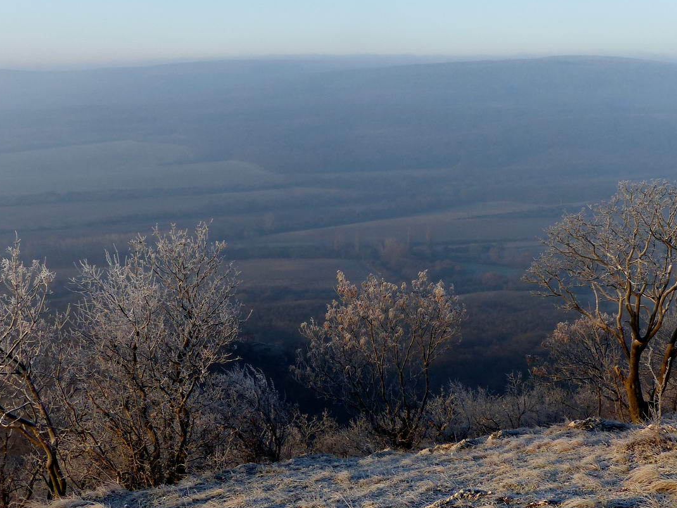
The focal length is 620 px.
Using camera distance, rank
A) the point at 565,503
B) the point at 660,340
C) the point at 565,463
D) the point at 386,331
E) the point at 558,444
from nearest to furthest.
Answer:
the point at 565,503 < the point at 565,463 < the point at 558,444 < the point at 386,331 < the point at 660,340

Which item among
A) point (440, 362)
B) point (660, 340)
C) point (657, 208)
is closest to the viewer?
point (657, 208)

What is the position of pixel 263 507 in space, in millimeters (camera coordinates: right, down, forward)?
(-1060, 3552, 8961)

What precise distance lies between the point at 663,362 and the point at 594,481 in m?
8.61

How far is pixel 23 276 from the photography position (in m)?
12.4

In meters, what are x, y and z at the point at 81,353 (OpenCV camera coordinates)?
(-6.00, 2.31, 14.64)

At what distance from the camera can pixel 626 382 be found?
1500cm

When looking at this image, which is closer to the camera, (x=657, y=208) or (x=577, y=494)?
(x=577, y=494)

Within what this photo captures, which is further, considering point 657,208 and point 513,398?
point 513,398

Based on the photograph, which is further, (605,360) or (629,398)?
(605,360)

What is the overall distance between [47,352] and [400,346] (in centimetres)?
1228

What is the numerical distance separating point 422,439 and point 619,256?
1097 centimetres

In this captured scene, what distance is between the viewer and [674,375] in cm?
2519

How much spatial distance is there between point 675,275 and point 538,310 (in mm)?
61879

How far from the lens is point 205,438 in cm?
1835

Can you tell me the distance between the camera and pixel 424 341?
22627mm

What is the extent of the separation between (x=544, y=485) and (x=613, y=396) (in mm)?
19490

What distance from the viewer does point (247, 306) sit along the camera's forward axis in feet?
253

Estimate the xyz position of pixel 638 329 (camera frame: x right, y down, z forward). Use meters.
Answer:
(7.13, 1.79, 14.72)

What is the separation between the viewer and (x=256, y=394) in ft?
77.3

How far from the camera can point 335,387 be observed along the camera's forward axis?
23.9 metres

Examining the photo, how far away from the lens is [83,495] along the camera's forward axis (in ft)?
38.7

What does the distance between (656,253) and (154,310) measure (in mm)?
12820
